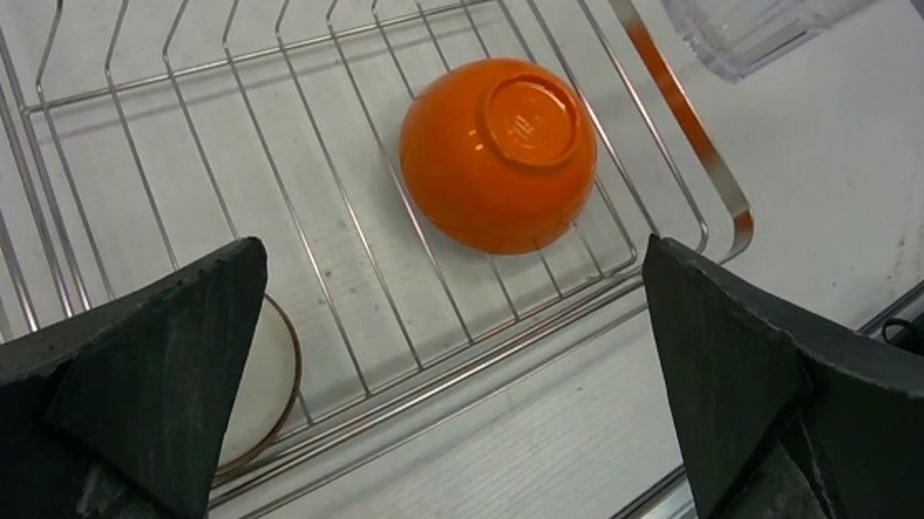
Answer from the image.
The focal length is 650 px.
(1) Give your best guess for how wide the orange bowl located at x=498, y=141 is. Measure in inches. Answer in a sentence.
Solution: The span of the orange bowl located at x=498, y=141 from edge to edge is 4 inches.
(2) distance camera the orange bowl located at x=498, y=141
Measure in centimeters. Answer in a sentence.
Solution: The distance from the camera to the orange bowl located at x=498, y=141 is 32 centimeters.
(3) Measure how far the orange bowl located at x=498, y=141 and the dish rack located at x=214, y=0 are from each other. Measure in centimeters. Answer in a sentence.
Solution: The vector from the orange bowl located at x=498, y=141 to the dish rack located at x=214, y=0 has a length of 20 centimeters.
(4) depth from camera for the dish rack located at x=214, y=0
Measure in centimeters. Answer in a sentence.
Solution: The dish rack located at x=214, y=0 is at a depth of 39 centimeters.
